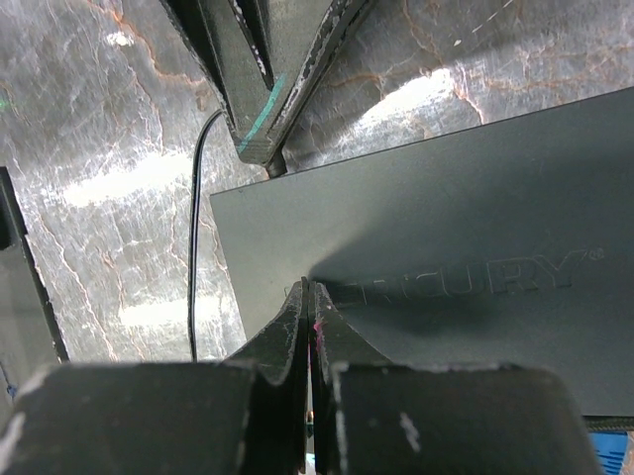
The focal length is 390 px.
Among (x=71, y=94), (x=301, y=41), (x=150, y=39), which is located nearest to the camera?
(x=301, y=41)

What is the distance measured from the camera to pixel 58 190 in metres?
0.232

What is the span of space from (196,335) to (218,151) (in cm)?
10.2

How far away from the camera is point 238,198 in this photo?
0.157m

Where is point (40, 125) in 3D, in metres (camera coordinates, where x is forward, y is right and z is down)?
(0.227, -0.163, -0.067)

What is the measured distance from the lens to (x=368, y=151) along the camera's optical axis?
160mm

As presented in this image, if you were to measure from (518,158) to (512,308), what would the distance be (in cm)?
4.9

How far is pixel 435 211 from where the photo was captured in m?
0.130

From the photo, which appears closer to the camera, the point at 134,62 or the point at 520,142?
the point at 520,142

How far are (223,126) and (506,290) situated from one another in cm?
13.9

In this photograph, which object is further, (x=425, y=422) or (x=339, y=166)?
(x=339, y=166)

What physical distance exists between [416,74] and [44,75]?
0.680 ft

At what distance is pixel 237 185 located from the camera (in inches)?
7.29

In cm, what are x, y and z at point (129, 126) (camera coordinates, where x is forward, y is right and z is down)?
(20.2, -9.8, -5.9)

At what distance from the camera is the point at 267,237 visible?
6.14 inches

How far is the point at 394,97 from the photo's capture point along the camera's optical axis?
151 millimetres

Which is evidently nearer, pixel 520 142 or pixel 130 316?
pixel 520 142

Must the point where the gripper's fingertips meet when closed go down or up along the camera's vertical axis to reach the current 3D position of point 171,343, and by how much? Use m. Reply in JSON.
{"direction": "down", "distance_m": 0.040}

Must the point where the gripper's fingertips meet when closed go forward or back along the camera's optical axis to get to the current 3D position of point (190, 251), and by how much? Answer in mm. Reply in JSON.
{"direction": "forward", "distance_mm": 55}

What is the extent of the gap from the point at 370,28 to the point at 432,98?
37 mm

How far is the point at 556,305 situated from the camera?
122mm

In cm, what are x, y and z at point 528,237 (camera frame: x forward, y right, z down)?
(12.1, 6.7, -0.1)

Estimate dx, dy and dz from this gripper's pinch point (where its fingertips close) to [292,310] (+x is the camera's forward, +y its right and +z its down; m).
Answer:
(-0.037, -0.005, 0.000)

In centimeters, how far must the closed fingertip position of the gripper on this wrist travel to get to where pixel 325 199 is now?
3.6

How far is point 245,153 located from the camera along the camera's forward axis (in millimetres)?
154

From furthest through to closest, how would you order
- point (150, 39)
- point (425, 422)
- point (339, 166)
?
point (150, 39) → point (339, 166) → point (425, 422)

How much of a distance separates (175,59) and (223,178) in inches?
2.40
